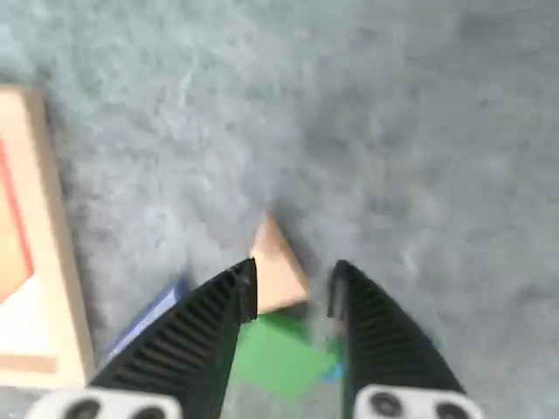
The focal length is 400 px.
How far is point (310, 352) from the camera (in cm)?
14.5
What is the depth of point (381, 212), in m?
0.128
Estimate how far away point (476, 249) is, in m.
0.133
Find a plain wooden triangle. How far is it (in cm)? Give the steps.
Pixel: (282, 279)
Edge pixels: (273, 218), (283, 307)
Span in pixels = √((283 − 273)² + (307 − 218)²) = 90 px
Physical span ≈ 3.2 cm
Depth = focal length × physical span / span in pixels = 400 × 3.2 / 90 = 14.2 cm
